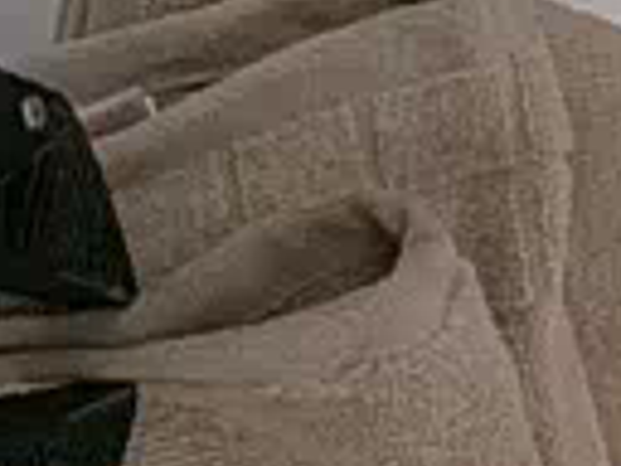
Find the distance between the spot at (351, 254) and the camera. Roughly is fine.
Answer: 23 cm.
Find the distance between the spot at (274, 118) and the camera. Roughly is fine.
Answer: 23 cm.
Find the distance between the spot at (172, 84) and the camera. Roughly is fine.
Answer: 23 cm.
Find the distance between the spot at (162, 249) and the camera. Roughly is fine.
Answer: 23 cm.
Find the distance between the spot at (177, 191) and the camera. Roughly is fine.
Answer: 22 cm.
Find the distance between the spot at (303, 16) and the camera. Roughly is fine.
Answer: 24 cm.
